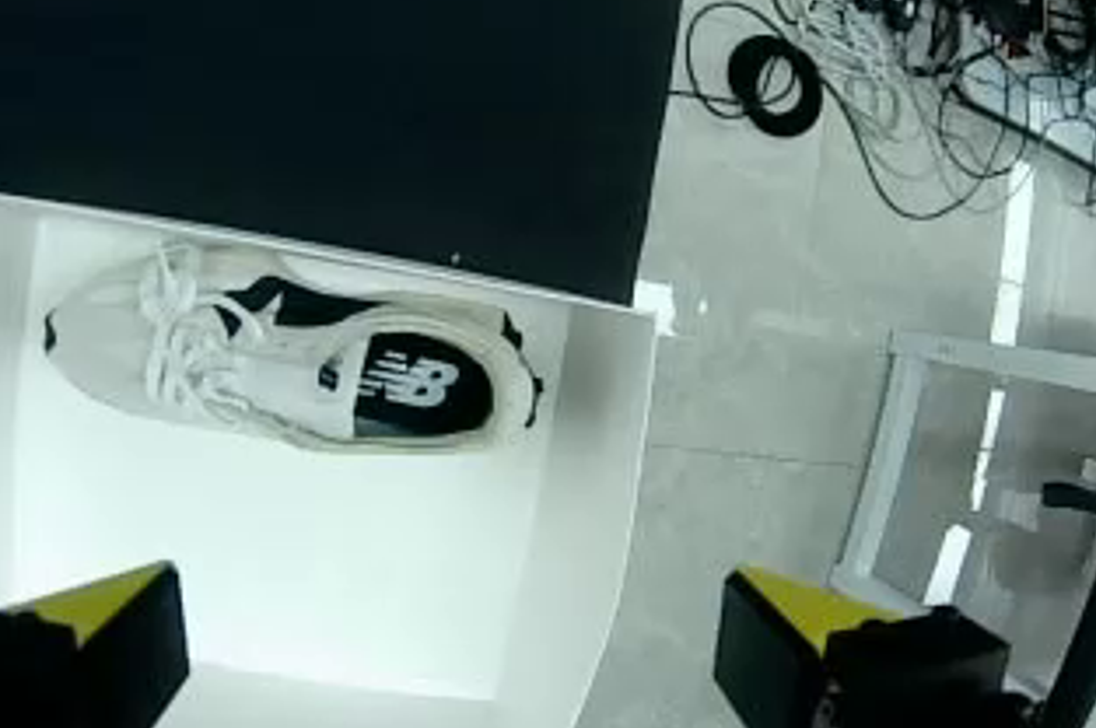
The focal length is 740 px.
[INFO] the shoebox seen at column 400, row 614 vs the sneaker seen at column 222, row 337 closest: The sneaker
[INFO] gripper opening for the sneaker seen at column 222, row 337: 8.6cm
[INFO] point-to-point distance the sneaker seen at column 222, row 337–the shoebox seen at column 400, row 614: 23.4cm
